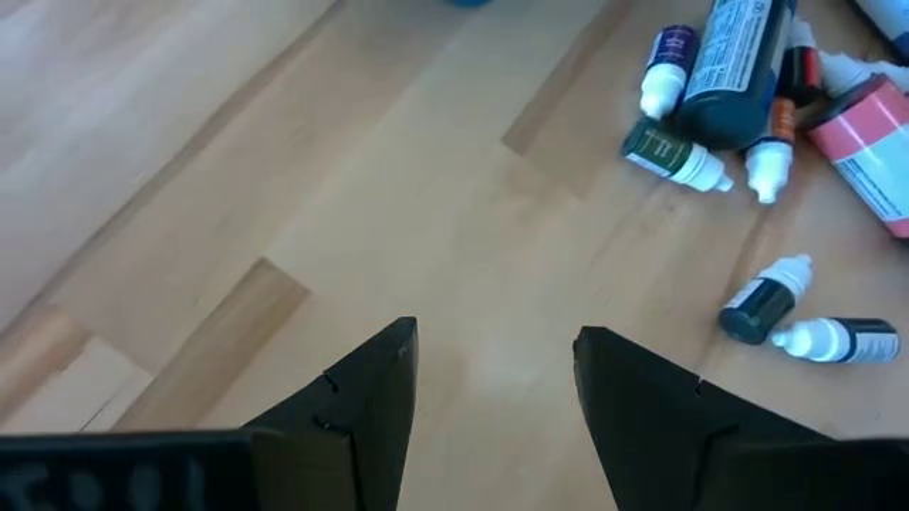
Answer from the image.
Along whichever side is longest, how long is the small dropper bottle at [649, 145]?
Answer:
4.8 cm.
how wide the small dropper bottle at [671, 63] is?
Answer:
1.9 cm.
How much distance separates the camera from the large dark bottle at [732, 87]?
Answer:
18.3 cm.
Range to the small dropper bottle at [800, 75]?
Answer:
21.1 cm.
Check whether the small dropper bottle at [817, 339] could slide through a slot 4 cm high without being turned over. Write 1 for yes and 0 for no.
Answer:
1
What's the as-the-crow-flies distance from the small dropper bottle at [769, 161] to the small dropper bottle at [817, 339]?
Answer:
7.8 cm.
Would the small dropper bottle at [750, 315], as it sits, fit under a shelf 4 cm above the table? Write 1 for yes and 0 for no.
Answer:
1
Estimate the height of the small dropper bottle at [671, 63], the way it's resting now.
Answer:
1.8 cm.
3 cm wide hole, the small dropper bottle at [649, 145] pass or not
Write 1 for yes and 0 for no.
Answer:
1
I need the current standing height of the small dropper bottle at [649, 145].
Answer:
1.7 cm.
